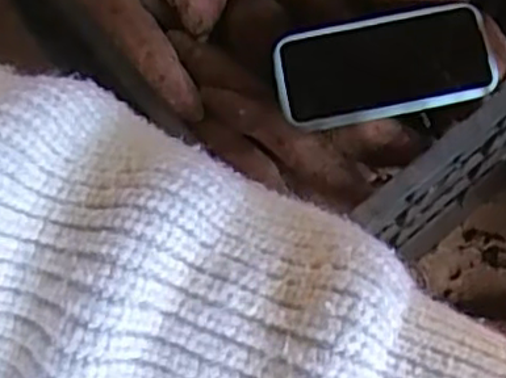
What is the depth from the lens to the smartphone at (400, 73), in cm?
62.0
